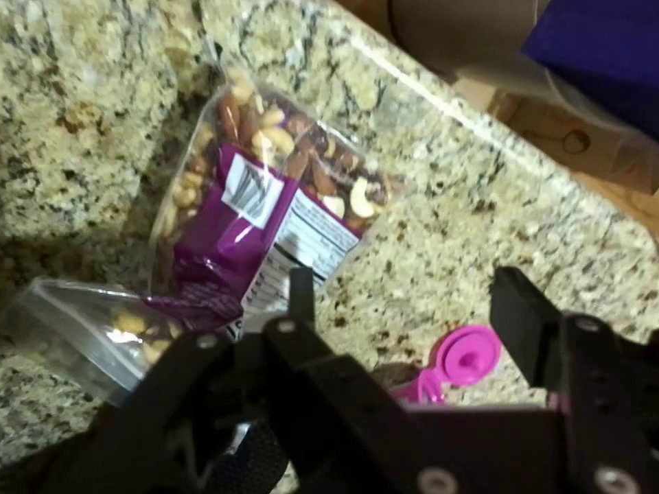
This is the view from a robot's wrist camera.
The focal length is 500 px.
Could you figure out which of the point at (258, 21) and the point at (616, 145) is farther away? the point at (616, 145)
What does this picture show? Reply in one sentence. A black robot gripper is held over a speckled granite counter with a clear and purple bag of mixed nuts, another clear plastic bag and a bright pink cap on it.
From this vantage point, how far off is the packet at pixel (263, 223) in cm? about 24 centimetres
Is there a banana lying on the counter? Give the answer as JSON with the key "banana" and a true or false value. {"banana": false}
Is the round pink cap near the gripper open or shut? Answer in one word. Open
